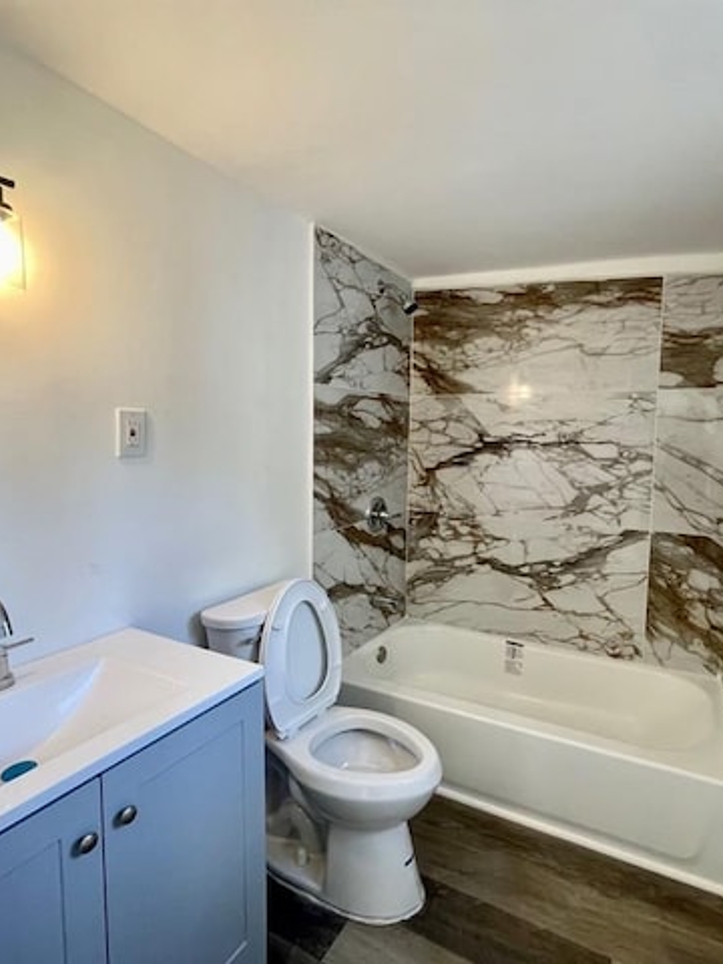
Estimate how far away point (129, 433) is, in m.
1.48
